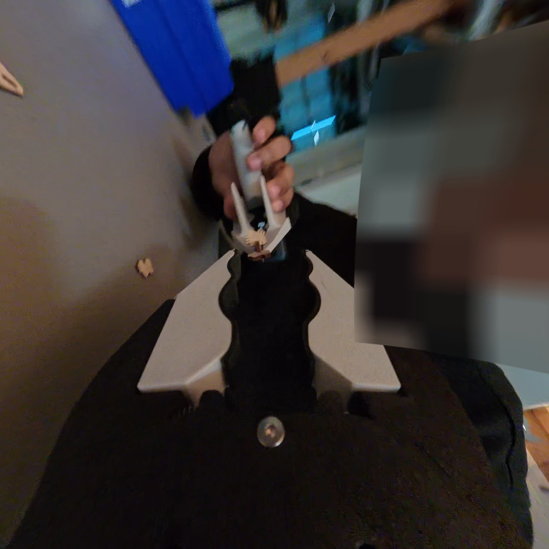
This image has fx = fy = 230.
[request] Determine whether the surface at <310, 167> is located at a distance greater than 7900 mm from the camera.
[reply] no
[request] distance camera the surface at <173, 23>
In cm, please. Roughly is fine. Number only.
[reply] 29
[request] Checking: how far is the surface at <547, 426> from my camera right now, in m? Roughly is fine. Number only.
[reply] 2.73
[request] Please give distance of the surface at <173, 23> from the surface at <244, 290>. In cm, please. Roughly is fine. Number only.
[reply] 36
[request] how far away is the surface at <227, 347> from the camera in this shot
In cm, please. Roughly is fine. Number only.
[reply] 7
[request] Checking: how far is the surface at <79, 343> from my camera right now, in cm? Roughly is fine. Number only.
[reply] 13
